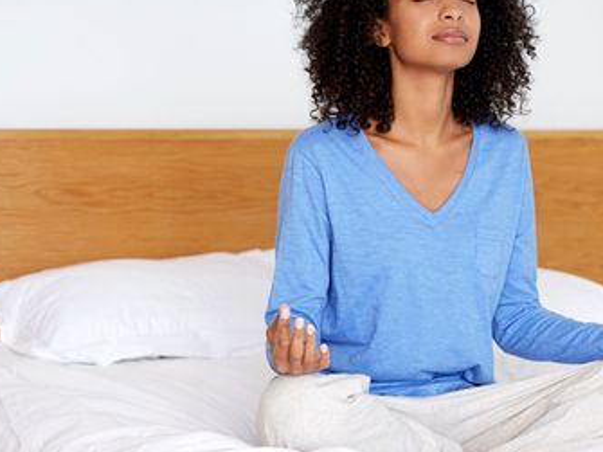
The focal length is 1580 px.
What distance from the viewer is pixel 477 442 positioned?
82.0 inches

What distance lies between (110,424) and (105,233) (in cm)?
98

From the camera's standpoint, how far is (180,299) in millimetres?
2814

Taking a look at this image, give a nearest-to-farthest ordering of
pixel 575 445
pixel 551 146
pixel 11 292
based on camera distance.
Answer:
pixel 575 445
pixel 11 292
pixel 551 146

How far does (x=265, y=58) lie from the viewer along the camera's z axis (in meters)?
3.32

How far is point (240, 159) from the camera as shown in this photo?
10.6 ft

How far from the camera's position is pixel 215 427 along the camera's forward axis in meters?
2.26

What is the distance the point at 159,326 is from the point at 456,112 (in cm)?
71

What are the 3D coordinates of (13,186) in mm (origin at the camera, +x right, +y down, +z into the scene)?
(-554, -76, 3011)

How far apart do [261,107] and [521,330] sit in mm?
1186

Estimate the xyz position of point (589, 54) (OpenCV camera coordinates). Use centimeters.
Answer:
(66, -39, 367)

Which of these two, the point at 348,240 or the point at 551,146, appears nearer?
the point at 348,240

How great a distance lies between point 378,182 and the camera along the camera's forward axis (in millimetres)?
2159

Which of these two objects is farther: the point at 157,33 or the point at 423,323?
the point at 157,33

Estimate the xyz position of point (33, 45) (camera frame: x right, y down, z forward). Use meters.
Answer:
(-0.53, -0.36, 3.08)

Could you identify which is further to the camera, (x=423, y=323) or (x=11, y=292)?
(x=11, y=292)

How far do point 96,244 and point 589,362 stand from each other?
3.93ft

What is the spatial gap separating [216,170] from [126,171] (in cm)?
20

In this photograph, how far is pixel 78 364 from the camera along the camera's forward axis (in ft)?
8.79

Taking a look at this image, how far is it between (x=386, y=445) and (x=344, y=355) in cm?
27

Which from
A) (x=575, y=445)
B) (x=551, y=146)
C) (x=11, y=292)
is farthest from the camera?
(x=551, y=146)

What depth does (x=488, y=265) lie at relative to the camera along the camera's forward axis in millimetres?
2216

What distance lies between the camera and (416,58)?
2.24 metres
